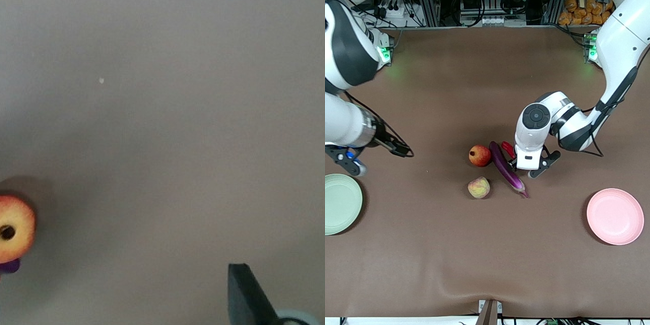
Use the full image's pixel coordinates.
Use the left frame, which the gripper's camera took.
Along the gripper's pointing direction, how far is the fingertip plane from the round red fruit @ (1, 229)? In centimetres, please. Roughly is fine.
About 25 cm, forward only.
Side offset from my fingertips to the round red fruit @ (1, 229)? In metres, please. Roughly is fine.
Maybe 0.13 m to the left.
